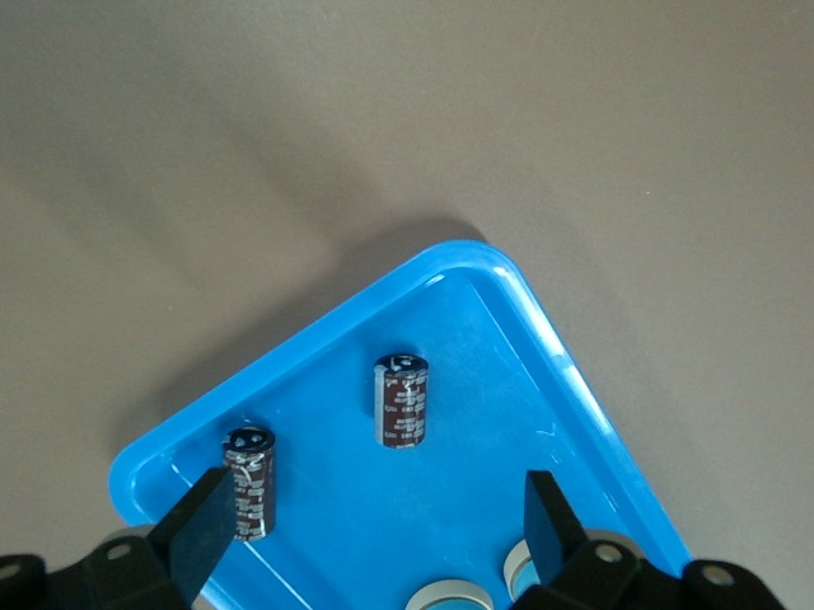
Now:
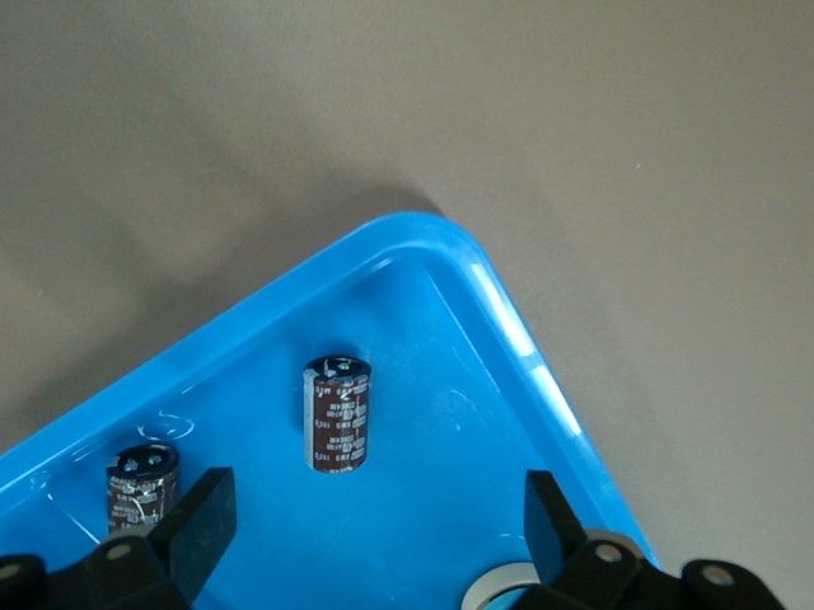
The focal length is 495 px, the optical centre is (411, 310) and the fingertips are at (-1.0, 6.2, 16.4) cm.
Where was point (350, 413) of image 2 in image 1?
[413, 400]
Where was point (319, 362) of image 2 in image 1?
[387, 359]
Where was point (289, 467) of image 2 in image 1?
[362, 444]
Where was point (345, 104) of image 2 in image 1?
[404, 154]
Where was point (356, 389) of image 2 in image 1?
[417, 380]
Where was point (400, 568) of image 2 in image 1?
[451, 532]
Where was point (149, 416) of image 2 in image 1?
[250, 405]
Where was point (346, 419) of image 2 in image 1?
[409, 404]
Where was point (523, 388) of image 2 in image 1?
[554, 380]
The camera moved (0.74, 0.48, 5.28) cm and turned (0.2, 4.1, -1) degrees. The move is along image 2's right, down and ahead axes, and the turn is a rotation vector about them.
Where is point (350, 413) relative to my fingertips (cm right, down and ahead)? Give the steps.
Match in image 1: (413, 400)
Lens distortion: small
Without the rotation = (413, 400) rotated by (-0.2, -4.1, 1) degrees = (376, 402)
Shift in x = 376 - 350 = 26 px
Pixels from centre = 376 - 411 = -35 px
Depth = (focal length * move right - pixels from centre * move ahead) / shift = (495 * 0.74 - (-35) * 5.28) / 26 = (366.3 - (-184.8)) / 26 = 551.1 / 26 = 21.2 cm
Right of the camera = (x - centre x) * depth / focal length = (350 - 411) * 21.2 / 495 = -2.6 cm
Down from the camera = (y - centre y) * depth / focal length = (413 - 310) * 21.2 / 495 = 4.4 cm
Offset = (right, down, depth) - fingertips = (-2.6, 4.4, 21.2) - (-1.0, 6.2, 16.4) = (-1.6, -1.8, 4.8) cm
Between the fingers? no
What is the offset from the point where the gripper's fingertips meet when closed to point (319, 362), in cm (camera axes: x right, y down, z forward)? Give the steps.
Match in image 1: (387, 359)
Lens distortion: small
Without the rotation = (387, 359) rotated by (-0.2, -4.1, 1) degrees = (350, 360)
Shift in x = 350 - 319 = 31 px
Pixels from centre = 350 - 411 = -61 px
Depth = (focal length * move right - pixels from centre * move ahead) / shift = (495 * 0.74 - (-61) * 5.28) / 31 = (366.3 - (-322.08)) / 31 = 688.38 / 31 = 22.2 cm
Right of the camera = (x - centre x) * depth / focal length = (319 - 411) * 22.2 / 495 = -4.1 cm
Down from the camera = (y - centre y) * depth / focal length = (362 - 310) * 22.2 / 495 = 2.3 cm
Offset = (right, down, depth) - fingertips = (-4.1, 2.3, 22.2) - (-1.0, 6.2, 16.4) = (-3.1, -3.9, 5.8) cm
Between the fingers? no
